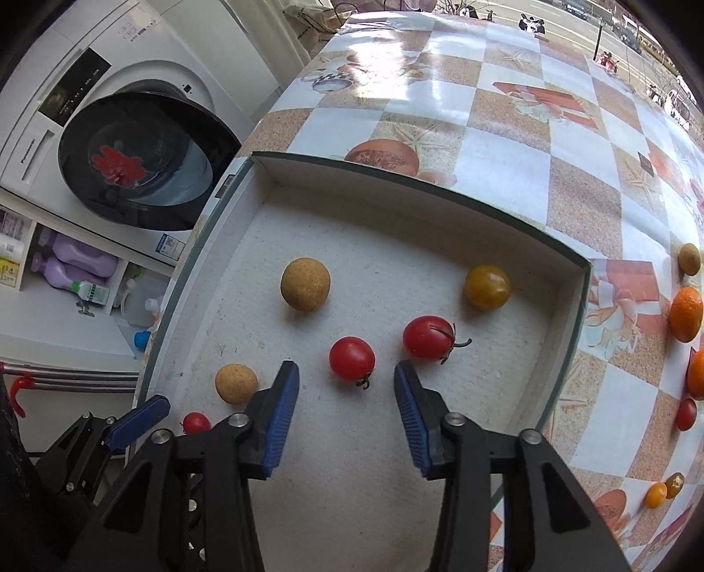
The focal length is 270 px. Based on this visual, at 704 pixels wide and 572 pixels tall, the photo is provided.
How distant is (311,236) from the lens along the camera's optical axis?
0.538 feet

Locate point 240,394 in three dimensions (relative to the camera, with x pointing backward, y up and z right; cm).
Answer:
(-13.3, -5.1, -5.7)

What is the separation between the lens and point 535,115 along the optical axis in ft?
0.451

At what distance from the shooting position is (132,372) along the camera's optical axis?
1.400 ft

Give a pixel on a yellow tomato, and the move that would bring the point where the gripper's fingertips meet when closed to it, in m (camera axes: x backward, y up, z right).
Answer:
(487, 287), offset (0.018, 0.042, 0.064)

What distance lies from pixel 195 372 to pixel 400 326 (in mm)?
147

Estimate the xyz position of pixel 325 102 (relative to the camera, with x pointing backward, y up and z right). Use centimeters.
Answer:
(-19.7, 18.0, -1.8)

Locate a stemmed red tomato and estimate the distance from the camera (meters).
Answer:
(429, 338), 0.113 meters

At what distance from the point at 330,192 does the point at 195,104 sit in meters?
0.347

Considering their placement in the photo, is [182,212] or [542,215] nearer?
[542,215]

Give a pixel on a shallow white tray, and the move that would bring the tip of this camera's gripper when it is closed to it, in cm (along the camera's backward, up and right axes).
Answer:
(568, 317), offset (3.4, 2.9, 10.3)

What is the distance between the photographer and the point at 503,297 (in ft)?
0.363

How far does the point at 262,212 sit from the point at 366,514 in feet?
0.685

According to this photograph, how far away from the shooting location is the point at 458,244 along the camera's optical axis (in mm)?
135

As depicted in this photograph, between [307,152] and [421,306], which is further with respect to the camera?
[307,152]

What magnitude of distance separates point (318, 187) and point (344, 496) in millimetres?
187

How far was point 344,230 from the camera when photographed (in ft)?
0.517

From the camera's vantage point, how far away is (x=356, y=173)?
0.433ft

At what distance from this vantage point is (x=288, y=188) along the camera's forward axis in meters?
0.178

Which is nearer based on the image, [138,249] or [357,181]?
[357,181]
